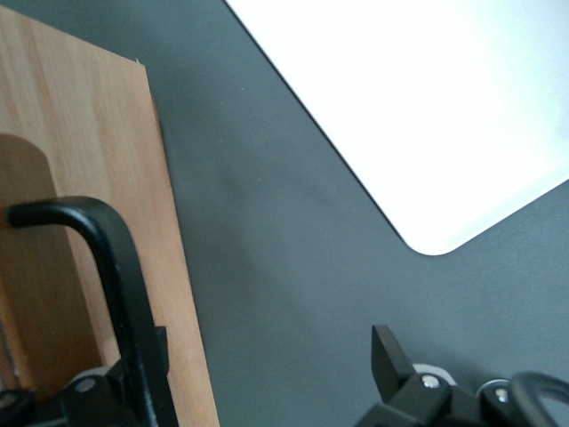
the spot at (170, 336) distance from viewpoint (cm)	22.3
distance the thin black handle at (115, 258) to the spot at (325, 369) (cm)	37.2
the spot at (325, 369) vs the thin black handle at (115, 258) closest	thin black handle at (115, 258)
